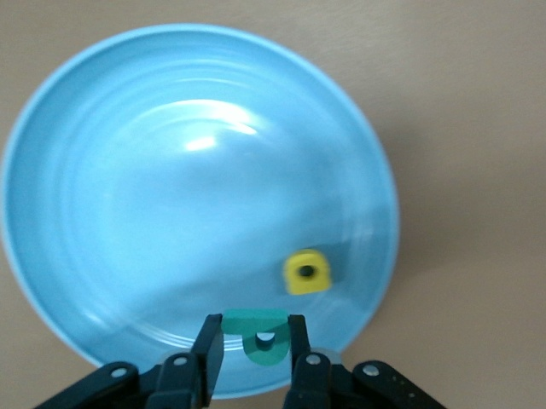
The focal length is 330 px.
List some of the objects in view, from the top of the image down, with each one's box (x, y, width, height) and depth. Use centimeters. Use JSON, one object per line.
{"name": "blue plate", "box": [3, 25, 395, 373], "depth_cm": 17.9}
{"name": "yellow plastic part", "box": [284, 249, 48, 46], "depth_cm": 18.8}

